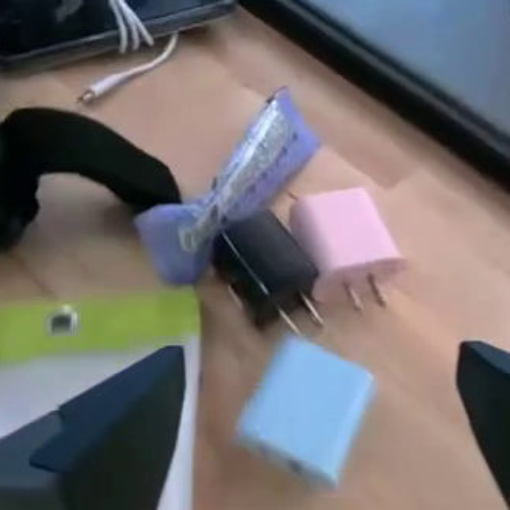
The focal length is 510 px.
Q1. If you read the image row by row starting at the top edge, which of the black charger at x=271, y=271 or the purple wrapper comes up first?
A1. The purple wrapper

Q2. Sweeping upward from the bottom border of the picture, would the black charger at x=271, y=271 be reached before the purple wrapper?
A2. Yes

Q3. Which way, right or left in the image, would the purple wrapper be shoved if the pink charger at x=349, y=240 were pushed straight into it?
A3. Left

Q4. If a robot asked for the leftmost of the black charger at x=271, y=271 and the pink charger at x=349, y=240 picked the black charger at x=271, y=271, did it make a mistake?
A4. No

